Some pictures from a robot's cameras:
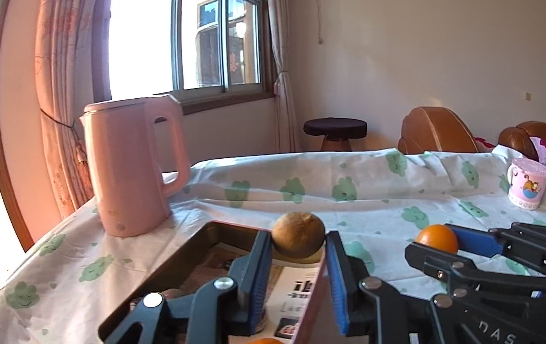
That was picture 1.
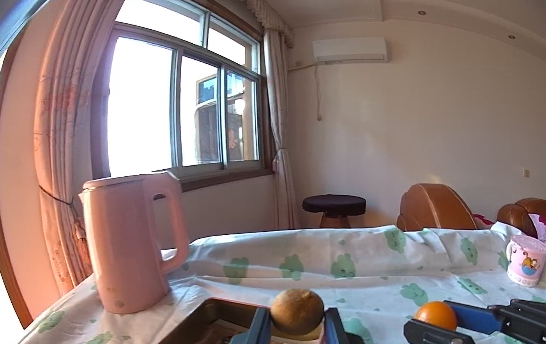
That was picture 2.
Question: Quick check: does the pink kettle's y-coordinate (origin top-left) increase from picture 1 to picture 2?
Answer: yes

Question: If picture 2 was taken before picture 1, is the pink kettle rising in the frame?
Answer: yes

